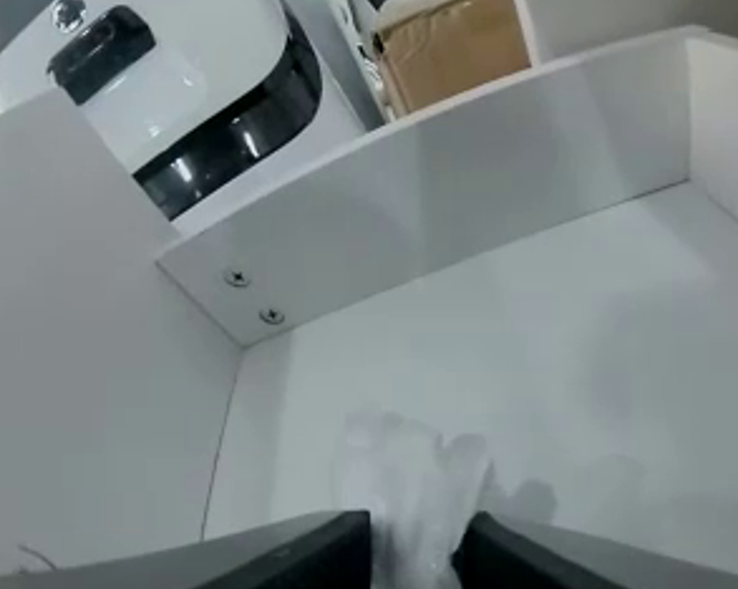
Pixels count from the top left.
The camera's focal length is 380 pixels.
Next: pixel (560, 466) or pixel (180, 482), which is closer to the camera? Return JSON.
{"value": "pixel (560, 466)"}
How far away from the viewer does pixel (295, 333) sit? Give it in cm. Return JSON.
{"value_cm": 21.7}
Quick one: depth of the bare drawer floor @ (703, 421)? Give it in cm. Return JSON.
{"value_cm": 9.4}
